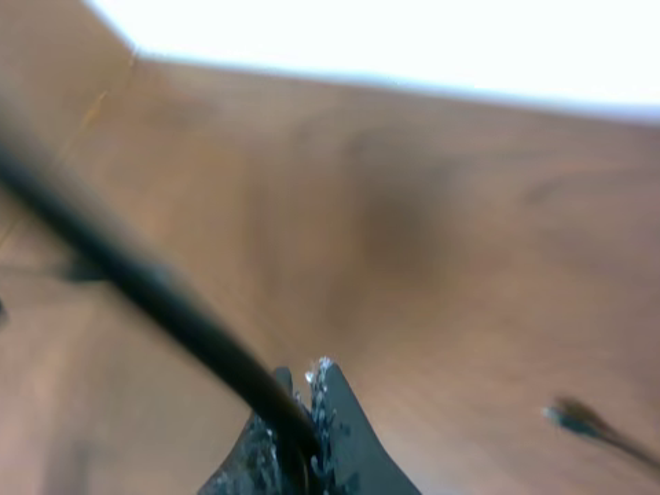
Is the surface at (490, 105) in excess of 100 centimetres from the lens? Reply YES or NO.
NO

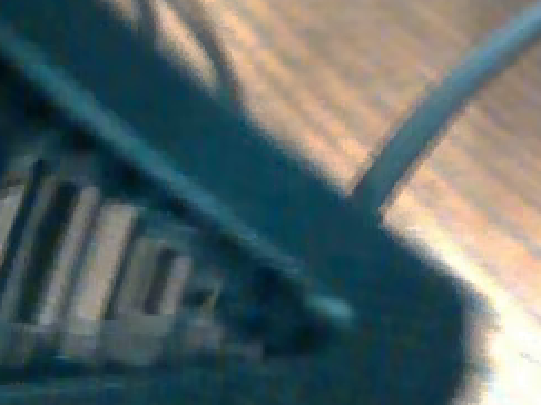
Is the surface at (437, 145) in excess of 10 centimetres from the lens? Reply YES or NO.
YES

